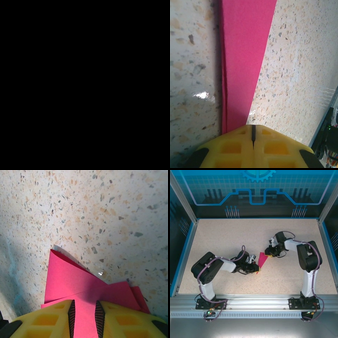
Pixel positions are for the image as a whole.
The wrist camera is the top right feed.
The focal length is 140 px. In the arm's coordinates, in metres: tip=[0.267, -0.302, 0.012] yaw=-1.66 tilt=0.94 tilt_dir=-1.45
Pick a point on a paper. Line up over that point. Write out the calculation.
Paper: at (244, 47)
Spot straight below the gripper: (246, 129)
Error right in the picture ≈ -0.003 m
Error up in the picture ≈ 0.054 m
Picture right, in the arm's axes = (cos(yaw), sin(yaw)) = (cos(-1.66), sin(-1.66)) = (-0.089, -0.996)
Picture up, in the arm's axes = (-sin(yaw), cos(yaw)) = (0.996, -0.089)
Move = error right × picture right + error up × picture up = -0.003 × (-0.089, -0.996) + 0.054 × (0.996, -0.089) = (0.054, -0.002) m
Goal = tip + move = (0.267, -0.302) + (0.054, -0.002) = (0.321, -0.304) m
Distance to move = √(0.054² + (-0.002)²) = 0.054 m
Lined up to begin with (within 0.02 m)? 0.054 ≥ 0.02, so no
